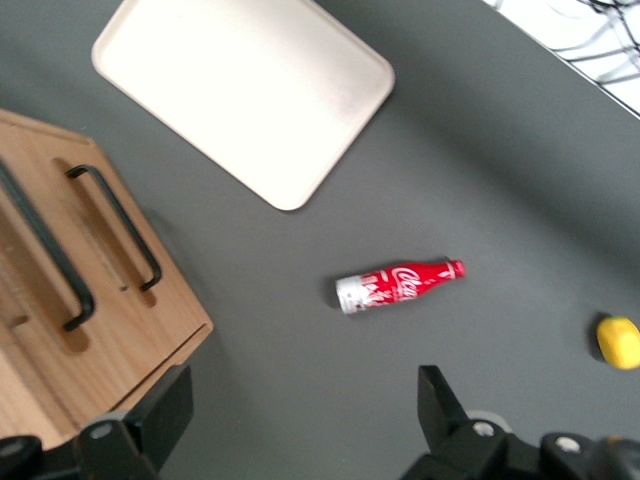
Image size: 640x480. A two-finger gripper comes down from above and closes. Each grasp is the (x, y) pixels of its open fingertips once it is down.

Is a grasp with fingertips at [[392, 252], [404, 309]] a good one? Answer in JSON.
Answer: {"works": true}

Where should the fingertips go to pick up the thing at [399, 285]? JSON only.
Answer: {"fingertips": [[394, 258], [404, 302]]}

